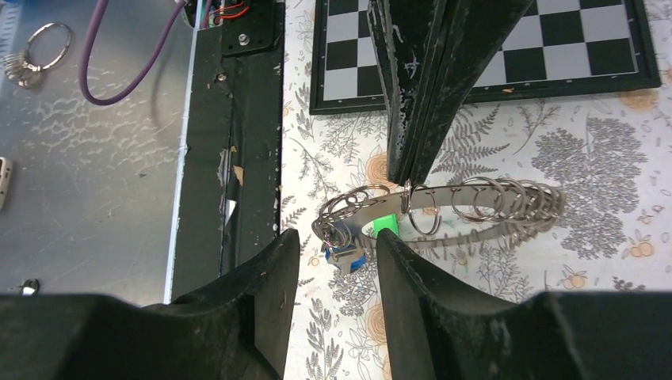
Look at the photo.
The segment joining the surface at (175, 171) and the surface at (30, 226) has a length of 22 centimeters.
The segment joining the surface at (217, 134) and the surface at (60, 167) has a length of 24 centimeters.
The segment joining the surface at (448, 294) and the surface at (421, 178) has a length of 6 centimeters.
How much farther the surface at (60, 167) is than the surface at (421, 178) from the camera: 32 centimeters.
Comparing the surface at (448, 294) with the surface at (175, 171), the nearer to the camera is the surface at (448, 294).
